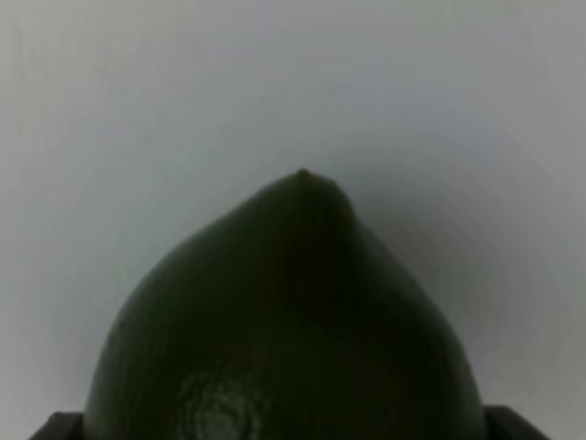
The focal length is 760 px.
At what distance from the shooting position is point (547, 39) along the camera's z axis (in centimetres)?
14.8

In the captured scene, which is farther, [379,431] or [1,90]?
[1,90]

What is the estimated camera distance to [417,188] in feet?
0.500

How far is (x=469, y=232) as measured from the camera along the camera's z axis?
6.10 inches

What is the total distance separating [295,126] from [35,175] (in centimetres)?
5.1

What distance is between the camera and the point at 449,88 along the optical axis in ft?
0.488

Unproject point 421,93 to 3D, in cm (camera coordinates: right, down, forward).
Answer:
(2.4, -2.4, 14.9)

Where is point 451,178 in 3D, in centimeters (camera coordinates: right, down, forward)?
(3.1, -0.8, 15.2)

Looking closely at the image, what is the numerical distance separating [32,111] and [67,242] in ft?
0.086

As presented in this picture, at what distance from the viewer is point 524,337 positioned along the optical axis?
161mm

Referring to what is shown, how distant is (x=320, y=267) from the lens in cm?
9.3

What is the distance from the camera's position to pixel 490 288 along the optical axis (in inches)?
6.22

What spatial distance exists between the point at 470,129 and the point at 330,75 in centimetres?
2.9

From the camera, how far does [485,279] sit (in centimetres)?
15.7

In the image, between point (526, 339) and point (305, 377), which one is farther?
point (526, 339)

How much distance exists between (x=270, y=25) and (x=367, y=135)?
28 millimetres

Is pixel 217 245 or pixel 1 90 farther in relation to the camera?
pixel 1 90

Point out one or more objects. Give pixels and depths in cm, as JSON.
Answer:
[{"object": "green fruit", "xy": [286, 371], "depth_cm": 8.7}]
